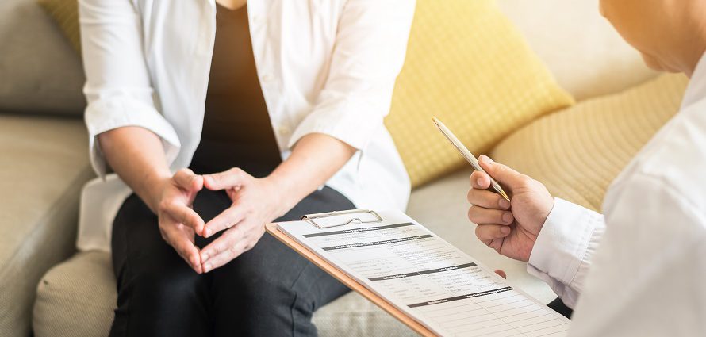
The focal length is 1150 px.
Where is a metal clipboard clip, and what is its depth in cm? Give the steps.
Location: (342, 218)
Endpoints: (302, 220), (381, 216)
Apparent size = sqrt((381 - 302)^2 + (220 - 216)^2) = 79 px
Actual size: about 10.6 cm
Depth = focal length * actual size / apparent size = 1150 * 10.6 / 79 = 154.3 cm
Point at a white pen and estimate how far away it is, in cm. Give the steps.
Location: (467, 155)
Endpoints: (432, 116), (509, 200)
Apparent size = sqrt((509 - 432)^2 + (200 - 116)^2) = 114 px
Actual size: about 14.4 cm
Depth = focal length * actual size / apparent size = 1150 * 14.4 / 114 = 145.3 cm
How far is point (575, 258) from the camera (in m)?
1.482
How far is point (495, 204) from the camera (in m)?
1.521
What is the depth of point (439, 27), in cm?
224.9
